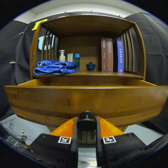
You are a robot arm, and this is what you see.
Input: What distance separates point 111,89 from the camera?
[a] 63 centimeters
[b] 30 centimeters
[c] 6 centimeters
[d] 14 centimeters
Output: d
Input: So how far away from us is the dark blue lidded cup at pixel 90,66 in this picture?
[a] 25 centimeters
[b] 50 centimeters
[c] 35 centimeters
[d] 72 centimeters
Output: b
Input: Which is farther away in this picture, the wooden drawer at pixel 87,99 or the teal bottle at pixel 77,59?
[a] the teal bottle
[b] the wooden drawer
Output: a
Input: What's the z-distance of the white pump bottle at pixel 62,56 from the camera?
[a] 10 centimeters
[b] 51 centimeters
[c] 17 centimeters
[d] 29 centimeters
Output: b
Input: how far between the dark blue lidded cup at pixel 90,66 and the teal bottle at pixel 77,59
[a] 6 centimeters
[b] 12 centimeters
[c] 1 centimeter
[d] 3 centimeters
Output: b
